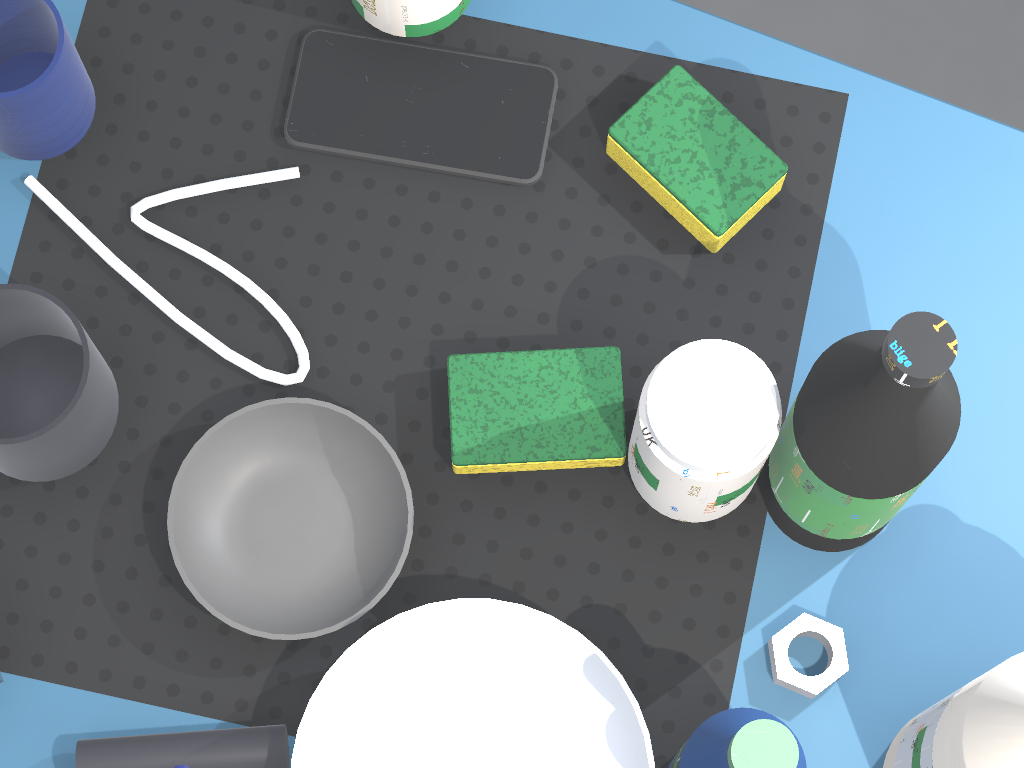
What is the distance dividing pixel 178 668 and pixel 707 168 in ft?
1.309

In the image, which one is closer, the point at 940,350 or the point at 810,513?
the point at 940,350

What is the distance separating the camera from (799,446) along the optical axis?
3.797 ft

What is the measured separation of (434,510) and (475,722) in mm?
119

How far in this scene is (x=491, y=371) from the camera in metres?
1.297

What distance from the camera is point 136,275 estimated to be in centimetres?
133.3

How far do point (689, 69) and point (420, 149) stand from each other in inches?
6.42

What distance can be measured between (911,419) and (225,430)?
397 millimetres

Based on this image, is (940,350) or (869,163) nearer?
(940,350)

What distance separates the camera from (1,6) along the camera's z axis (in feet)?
4.266

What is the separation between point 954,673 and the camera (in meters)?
1.286

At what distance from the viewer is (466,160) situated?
53.03 inches

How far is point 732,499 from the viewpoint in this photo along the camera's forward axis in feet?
4.124

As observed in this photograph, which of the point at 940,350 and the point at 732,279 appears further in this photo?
the point at 732,279

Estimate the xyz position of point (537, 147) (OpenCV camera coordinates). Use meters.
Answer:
(0.014, -0.134, 1.349)

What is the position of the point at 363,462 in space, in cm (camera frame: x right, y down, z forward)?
(-8.1, 4.3, 130.0)

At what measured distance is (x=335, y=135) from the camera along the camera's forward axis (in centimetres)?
135.0
